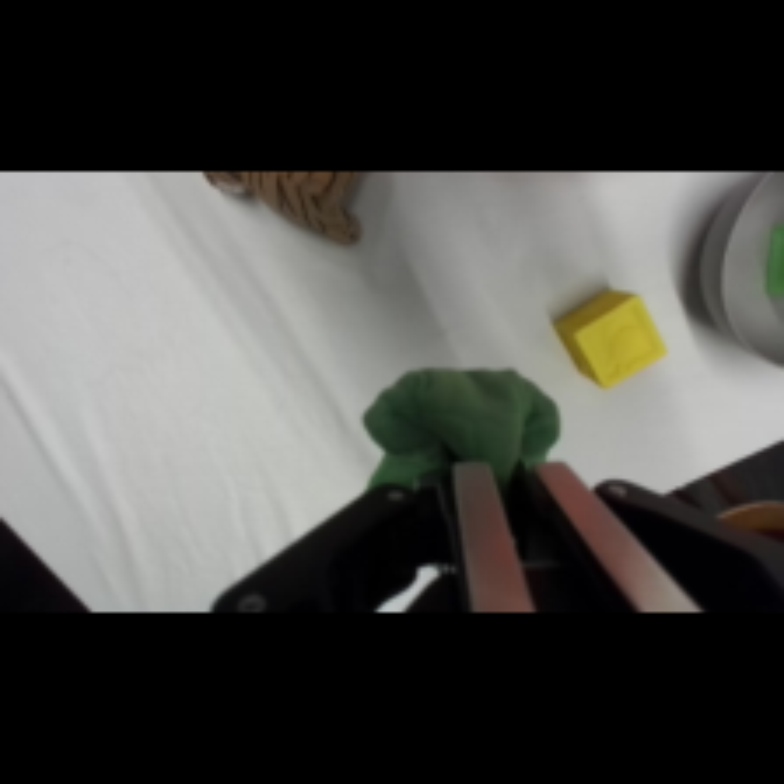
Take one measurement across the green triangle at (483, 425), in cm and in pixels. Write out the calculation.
True size ≈ 6.7 cm
Edge pixels: (369, 430), (558, 423)
Size in pixels = sqrt((558 - 369)^2 + (430 - 423)^2) = 189 px
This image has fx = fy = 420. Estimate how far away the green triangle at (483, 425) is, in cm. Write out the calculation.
Depth = focal length * true size / size in pixels = 420 * 6.7 / 189 = 14.9 cm
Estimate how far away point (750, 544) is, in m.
0.084
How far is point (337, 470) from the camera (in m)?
0.429
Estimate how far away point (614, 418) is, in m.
0.408
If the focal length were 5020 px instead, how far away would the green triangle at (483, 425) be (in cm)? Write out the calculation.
Depth = focal length * true size / size in pixels = 5020 * 6.7 / 189 = 178.0 cm
